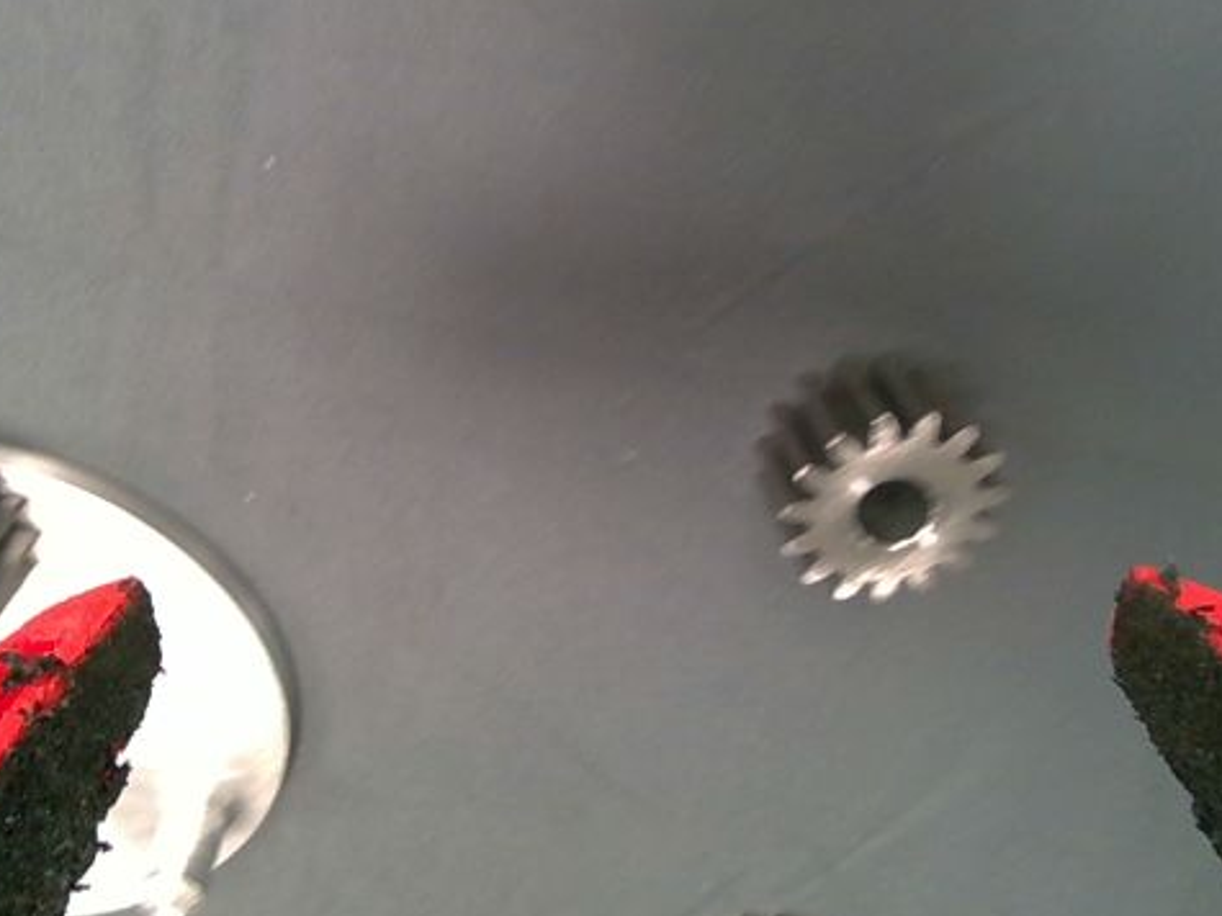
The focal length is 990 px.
| the small straight-toothed gear at (888, 492) width, estimated | 4.5 centimetres |
| measured depth of the small straight-toothed gear at (888, 492) | 19.9 centimetres |
